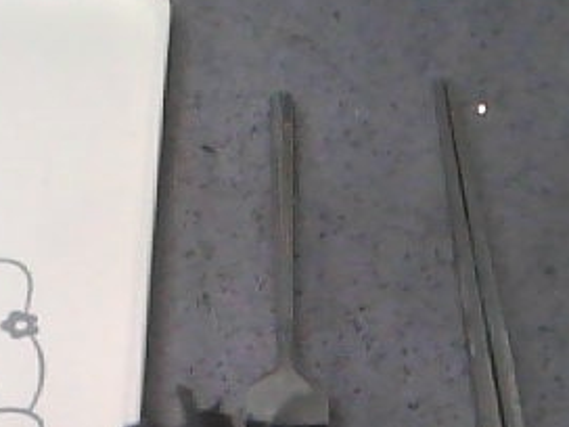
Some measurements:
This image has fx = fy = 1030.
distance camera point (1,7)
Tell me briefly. Relative to the camera, point (1,7) sits at a depth of 42.3 cm.
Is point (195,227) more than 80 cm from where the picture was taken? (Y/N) N.
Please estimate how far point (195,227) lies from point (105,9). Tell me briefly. The direct distance between point (195,227) and point (105,9) works out to 12.4 cm.
